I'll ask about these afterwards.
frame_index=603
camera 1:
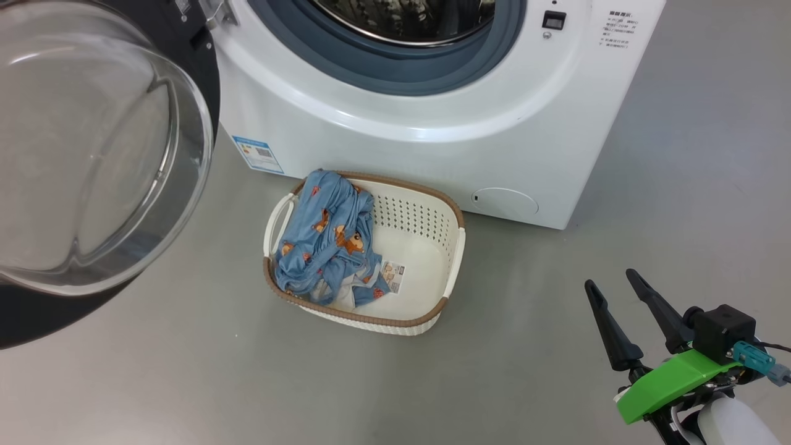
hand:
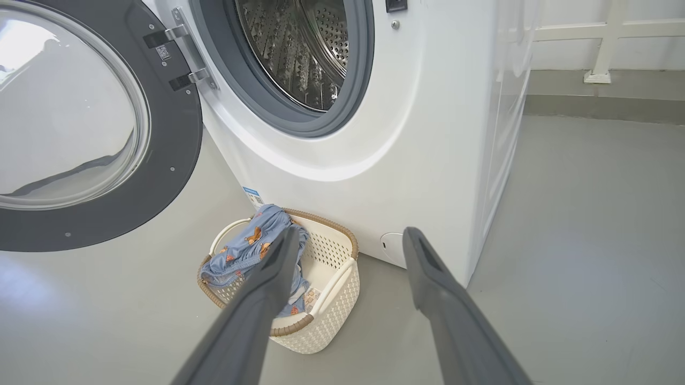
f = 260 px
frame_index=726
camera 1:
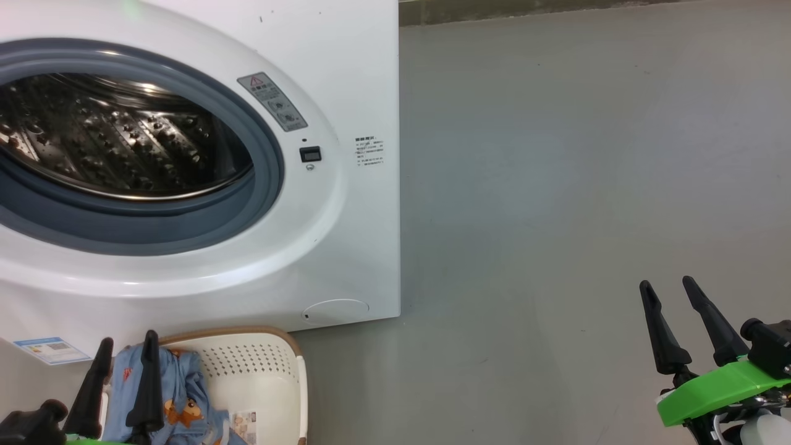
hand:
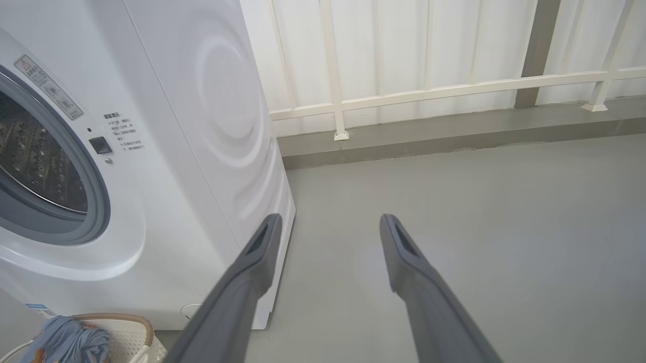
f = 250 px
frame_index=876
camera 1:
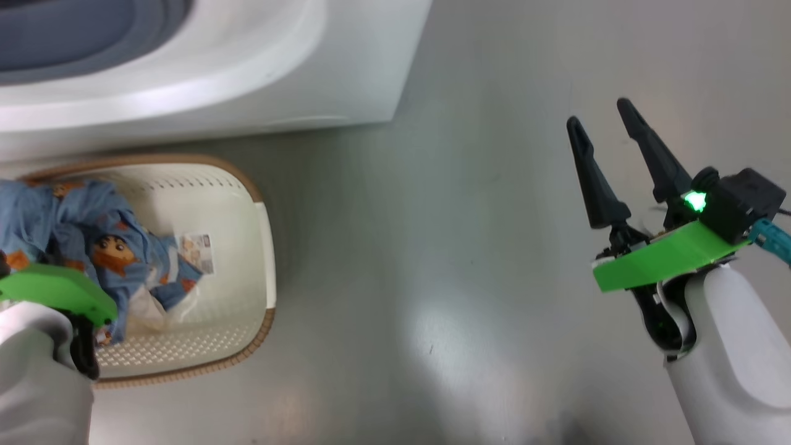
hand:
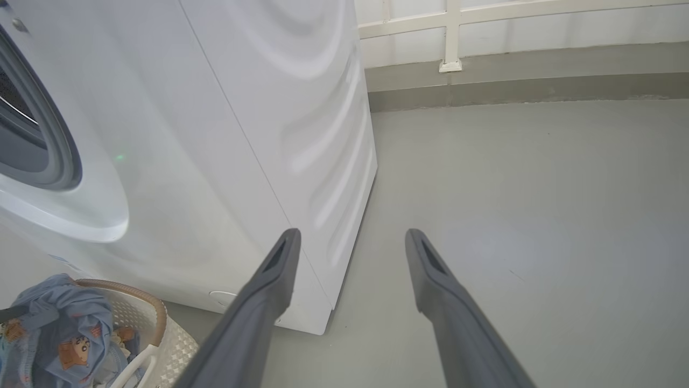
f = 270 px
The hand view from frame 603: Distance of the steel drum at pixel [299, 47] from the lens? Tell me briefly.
Looks like 0.569 metres.

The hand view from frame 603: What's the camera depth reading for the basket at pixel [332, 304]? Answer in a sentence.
It's about 0.381 metres away.

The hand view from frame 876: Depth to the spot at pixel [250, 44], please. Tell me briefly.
Looks like 0.208 metres.

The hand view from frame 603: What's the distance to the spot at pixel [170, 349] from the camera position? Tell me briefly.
Depth: 0.522 metres.

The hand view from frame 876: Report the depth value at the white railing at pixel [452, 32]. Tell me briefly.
0.765 metres, roughly.

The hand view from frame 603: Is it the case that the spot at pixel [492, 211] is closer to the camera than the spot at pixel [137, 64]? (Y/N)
N

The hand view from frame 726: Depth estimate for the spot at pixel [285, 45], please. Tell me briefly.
Roughly 1.003 metres from the viewpoint.

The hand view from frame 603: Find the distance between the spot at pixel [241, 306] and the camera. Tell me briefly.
Estimated at 0.068 metres.

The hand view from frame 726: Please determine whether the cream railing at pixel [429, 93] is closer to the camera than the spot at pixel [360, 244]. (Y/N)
N

